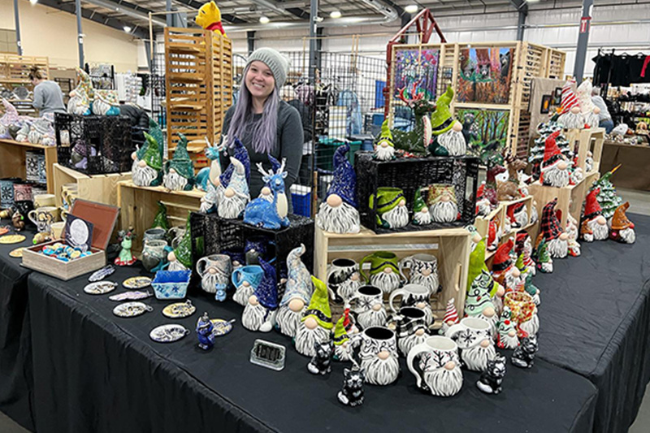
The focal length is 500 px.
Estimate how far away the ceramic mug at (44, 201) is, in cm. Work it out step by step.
Edge pixels: (33, 201), (55, 199)
True size ≈ 12.2 cm
Size in the image = √((55 − 33)² + (201 − 199)²) = 22 px
Distance = focal length × true size ÷ size in the image = 500 × 12.2 ÷ 22 = 277.3 cm
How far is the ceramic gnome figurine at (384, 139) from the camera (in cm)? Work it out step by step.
Edge pixels: (387, 118), (387, 160)
True size ≈ 14.1 cm
Size in the image = 160 − 118 = 42 px
Distance = focal length × true size ÷ size in the image = 500 × 14.1 ÷ 42 = 167.9 cm
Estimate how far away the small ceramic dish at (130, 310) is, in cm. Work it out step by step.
Edge pixels: (112, 311), (152, 307)
True size ≈ 14.4 cm
Size in the image = √((152 − 112)² + (311 − 307)²) = 40 px
Distance = focal length × true size ÷ size in the image = 500 × 14.4 ÷ 40 = 180.0 cm
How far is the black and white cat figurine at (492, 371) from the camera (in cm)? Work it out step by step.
Edge pixels: (503, 356), (483, 392)
True size ≈ 11.6 cm
Size in the image = √((503 − 483)² + (392 − 356)²) = 41 px
Distance = focal length × true size ÷ size in the image = 500 × 11.6 ÷ 41 = 141.5 cm
